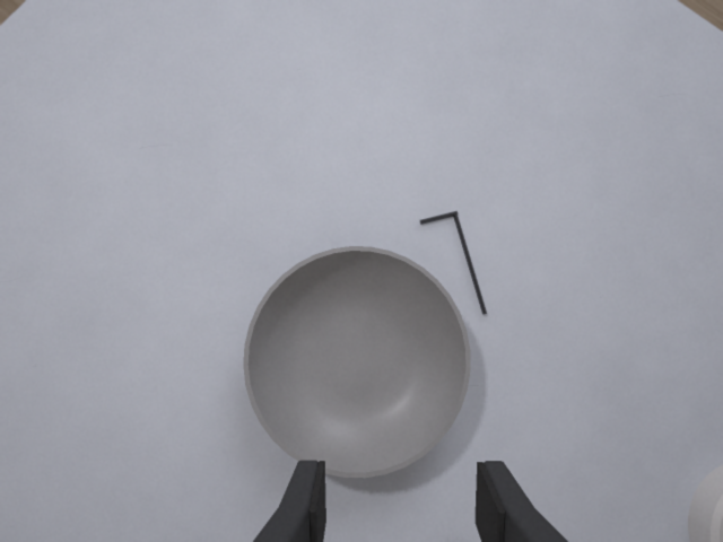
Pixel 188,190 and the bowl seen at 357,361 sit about 17.2 cm from each other.
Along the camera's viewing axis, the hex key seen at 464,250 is 29.0 cm out.
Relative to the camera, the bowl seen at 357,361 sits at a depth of 27.6 cm.
